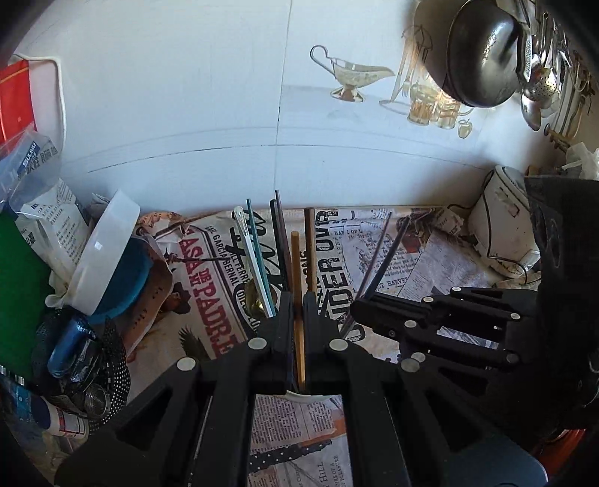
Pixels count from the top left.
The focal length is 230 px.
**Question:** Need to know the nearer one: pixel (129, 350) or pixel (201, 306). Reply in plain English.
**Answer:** Comparing pixel (129, 350) with pixel (201, 306), the nearer to the camera is pixel (129, 350).

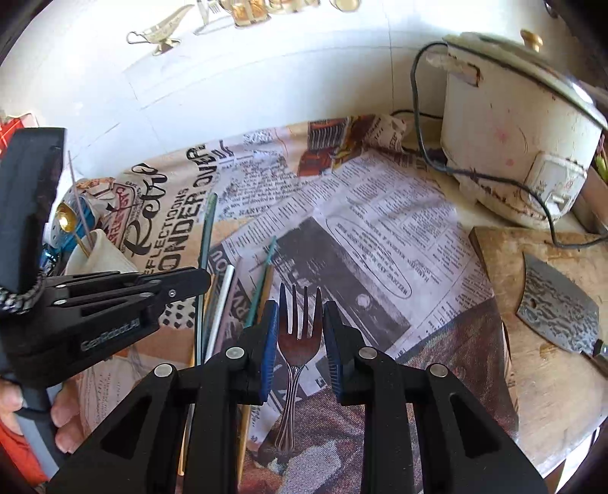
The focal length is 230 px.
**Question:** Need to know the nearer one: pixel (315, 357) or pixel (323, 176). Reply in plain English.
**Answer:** Comparing pixel (315, 357) with pixel (323, 176), the nearer to the camera is pixel (315, 357).

